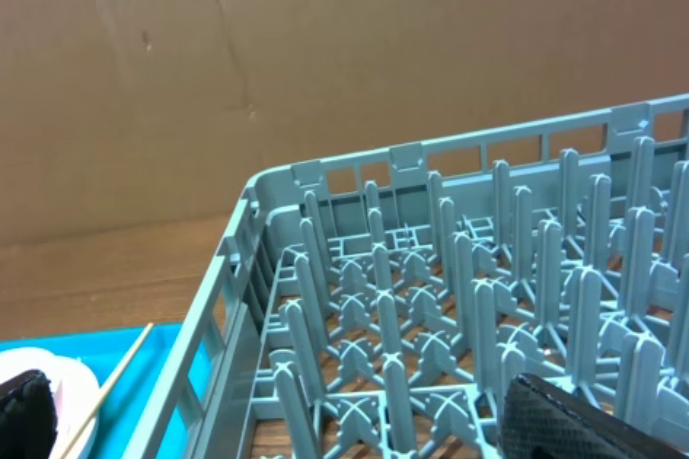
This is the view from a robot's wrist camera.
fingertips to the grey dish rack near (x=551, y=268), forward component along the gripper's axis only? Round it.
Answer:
About 8 inches.
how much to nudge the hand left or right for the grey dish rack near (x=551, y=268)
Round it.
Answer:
7 inches to the right.
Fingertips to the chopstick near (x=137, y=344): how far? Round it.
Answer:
About 13 inches.
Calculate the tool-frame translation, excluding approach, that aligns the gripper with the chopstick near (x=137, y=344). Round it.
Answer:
5 inches to the left, then 7 inches down.
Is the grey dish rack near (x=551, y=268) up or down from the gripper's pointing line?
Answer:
Down.
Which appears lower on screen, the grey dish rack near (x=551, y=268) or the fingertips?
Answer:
The fingertips.
